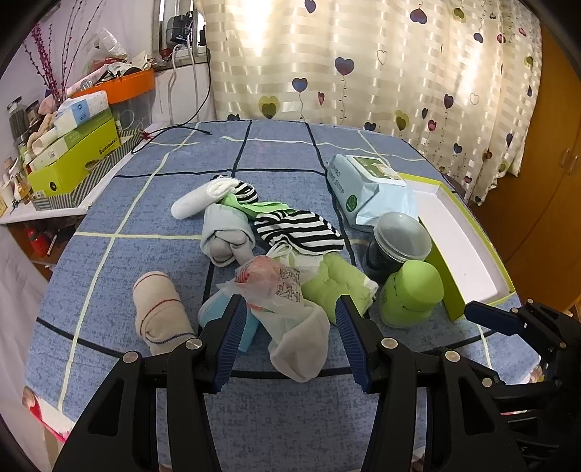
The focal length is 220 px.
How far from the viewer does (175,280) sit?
22.1 cm

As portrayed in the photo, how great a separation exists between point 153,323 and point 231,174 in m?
0.283

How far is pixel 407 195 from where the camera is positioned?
268mm

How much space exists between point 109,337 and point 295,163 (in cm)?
40.2

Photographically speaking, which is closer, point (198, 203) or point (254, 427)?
point (254, 427)

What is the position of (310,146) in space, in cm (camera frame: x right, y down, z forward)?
(5.0, -22.5, 47.9)

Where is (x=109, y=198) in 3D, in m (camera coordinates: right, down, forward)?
(-0.326, -0.082, 0.304)

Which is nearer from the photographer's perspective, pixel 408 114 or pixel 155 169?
pixel 155 169

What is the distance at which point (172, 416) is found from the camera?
0.137ft

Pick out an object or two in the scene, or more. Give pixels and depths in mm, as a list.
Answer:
- beige rolled sock [157,312]: 153 mm
- black-and-white striped sock [301,232]: 210 mm
- grey rolled sock [227,236]: 224 mm
- white sock [199,198]: 238 mm
- whitish sock [299,344]: 148 mm
- crinkled plastic bag [270,283]: 168 mm

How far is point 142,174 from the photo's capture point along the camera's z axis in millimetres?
357

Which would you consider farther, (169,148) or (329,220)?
(169,148)

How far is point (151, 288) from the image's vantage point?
0.166 meters

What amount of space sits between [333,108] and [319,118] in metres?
0.081

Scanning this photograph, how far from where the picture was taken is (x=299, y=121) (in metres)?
0.605

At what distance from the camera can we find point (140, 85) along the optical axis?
42.8 cm

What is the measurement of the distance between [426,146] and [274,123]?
636mm

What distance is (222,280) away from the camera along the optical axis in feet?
0.746
